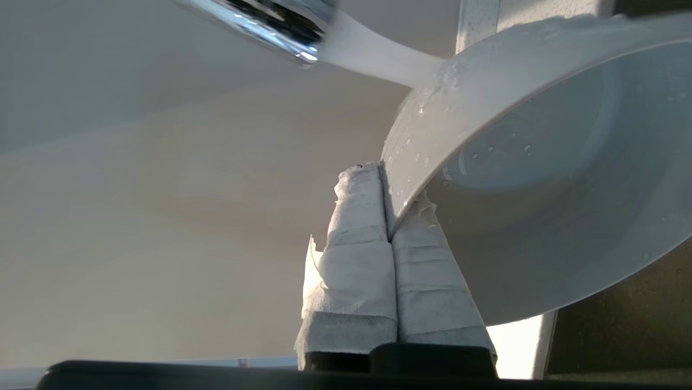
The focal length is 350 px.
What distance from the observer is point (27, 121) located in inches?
15.94

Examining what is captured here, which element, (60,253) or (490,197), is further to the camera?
(60,253)

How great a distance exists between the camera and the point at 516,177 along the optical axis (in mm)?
162

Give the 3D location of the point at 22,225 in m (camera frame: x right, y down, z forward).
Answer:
(-0.402, 0.036, 0.429)

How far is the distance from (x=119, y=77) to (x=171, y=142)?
92mm

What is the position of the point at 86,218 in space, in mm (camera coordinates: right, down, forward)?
(-328, 27, 436)

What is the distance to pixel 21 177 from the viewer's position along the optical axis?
41.7 cm

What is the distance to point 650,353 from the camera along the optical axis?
1.228 ft

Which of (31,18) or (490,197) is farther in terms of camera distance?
(31,18)

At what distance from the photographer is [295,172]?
46.2cm

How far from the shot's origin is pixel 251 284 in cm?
48.7

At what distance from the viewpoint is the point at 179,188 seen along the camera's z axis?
0.442 metres

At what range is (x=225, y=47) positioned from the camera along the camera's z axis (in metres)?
0.413

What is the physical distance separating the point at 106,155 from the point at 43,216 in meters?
0.113

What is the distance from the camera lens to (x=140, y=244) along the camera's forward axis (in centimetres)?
45.1

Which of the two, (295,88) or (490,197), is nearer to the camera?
(490,197)

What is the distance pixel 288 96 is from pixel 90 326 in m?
0.407

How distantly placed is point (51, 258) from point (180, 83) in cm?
27.9

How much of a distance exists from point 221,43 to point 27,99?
0.758 ft

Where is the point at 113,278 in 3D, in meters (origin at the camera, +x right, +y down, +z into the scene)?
(-0.308, 0.108, 0.456)

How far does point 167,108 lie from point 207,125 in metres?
0.051
